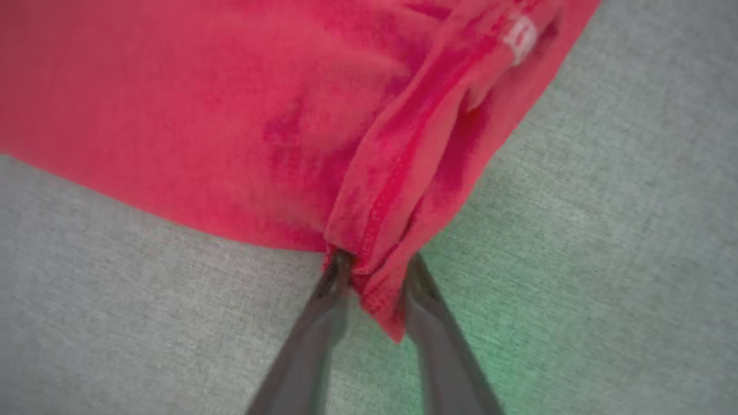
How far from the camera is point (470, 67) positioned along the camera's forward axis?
0.246 ft

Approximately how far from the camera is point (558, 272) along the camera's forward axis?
0.308ft

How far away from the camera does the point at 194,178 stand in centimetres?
8.9

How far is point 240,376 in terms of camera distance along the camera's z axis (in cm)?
10.0

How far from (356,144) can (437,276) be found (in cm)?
5.1

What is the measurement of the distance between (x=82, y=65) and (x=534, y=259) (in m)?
0.159

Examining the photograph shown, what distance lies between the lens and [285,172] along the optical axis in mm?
86

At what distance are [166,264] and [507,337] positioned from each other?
0.119m

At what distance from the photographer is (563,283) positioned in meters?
0.094

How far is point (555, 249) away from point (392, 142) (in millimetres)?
65

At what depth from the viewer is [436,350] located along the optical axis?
61mm

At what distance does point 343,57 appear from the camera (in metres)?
0.082

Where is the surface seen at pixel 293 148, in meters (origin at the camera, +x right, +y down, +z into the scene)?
(-0.022, -0.017, 0.085)

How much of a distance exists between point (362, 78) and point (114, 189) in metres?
0.090

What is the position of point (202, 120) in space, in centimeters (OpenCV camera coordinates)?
(-5.1, -2.6, 8.6)

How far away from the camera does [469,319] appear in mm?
96

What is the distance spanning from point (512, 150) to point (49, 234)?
0.538 ft

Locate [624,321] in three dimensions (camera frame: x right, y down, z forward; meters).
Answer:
(0.088, 0.040, 0.095)
